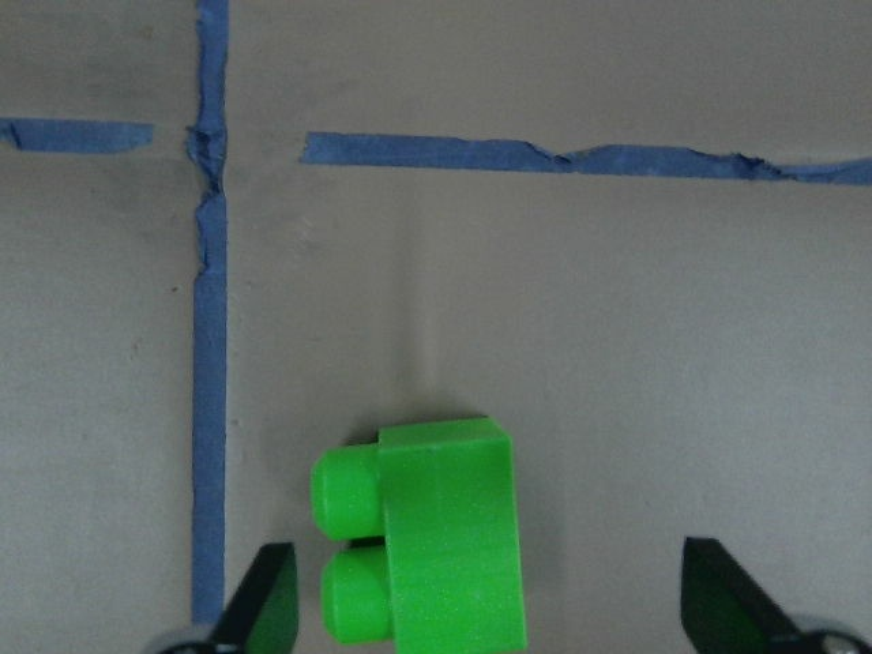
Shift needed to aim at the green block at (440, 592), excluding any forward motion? left: 1.1 centimetres, then down: 1.8 centimetres
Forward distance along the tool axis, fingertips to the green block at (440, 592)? approximately 1.4 centimetres
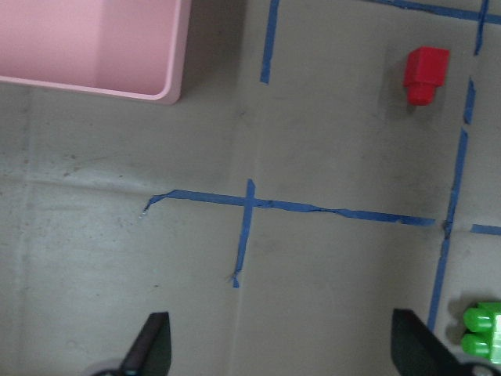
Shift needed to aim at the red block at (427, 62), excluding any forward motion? right: 17.0 centimetres, then up: 16.4 centimetres
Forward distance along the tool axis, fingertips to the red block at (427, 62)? approximately 23.9 centimetres
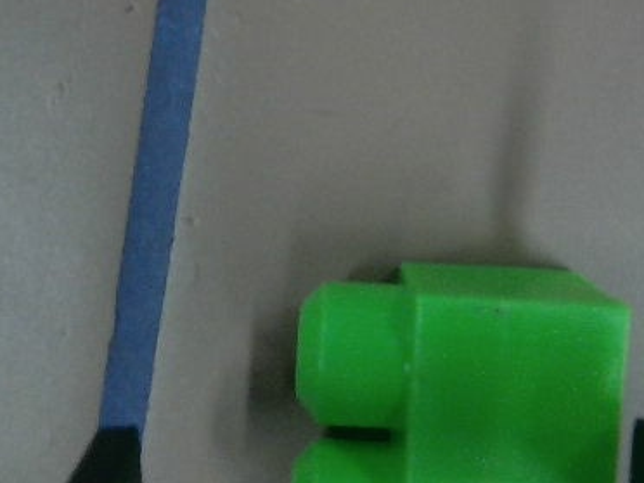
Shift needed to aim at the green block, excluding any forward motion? right: 1.7 centimetres, then up: 2.2 centimetres
